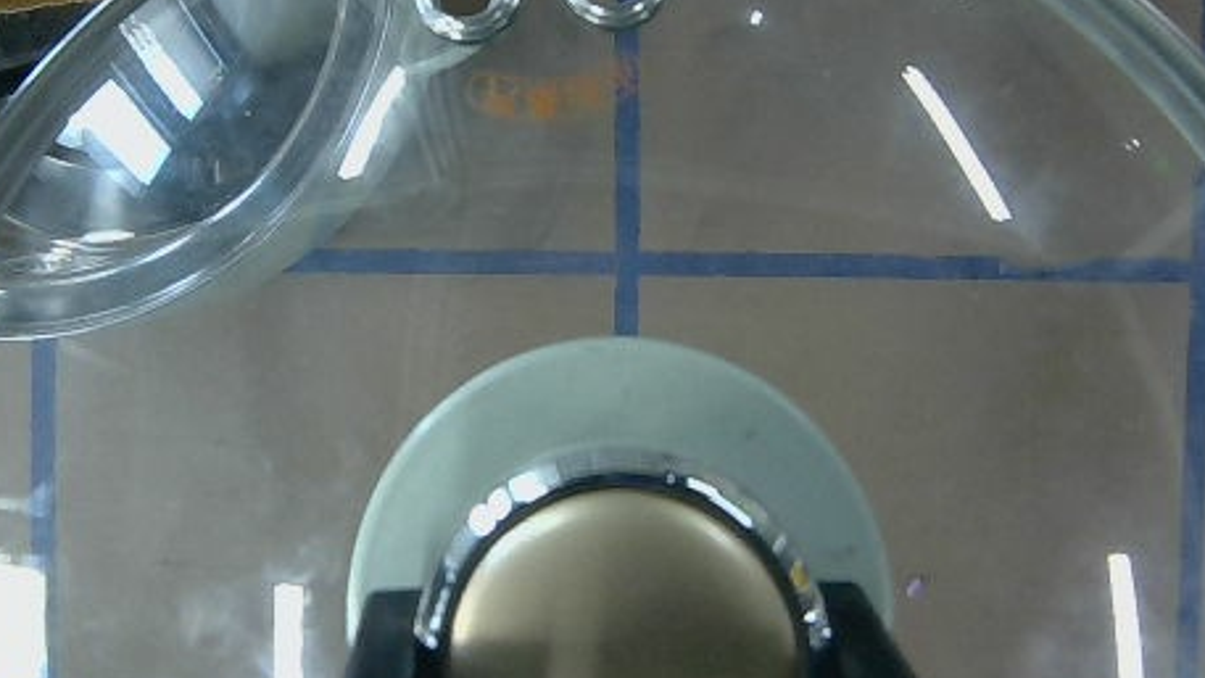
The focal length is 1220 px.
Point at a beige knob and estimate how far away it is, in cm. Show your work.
Location: (628, 639)
Edges: (444, 660), (805, 660)
Span in pixels = 805 - 444 = 361 px
Actual span ≈ 4.1 cm
Depth = focal length · actual span / span in pixels = 1220 · 4.1 / 361 = 13.9 cm
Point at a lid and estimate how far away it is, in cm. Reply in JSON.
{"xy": [1037, 283], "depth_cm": 49.2}
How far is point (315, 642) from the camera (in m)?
0.221
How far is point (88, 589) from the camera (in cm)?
21.9
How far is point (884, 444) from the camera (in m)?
0.500
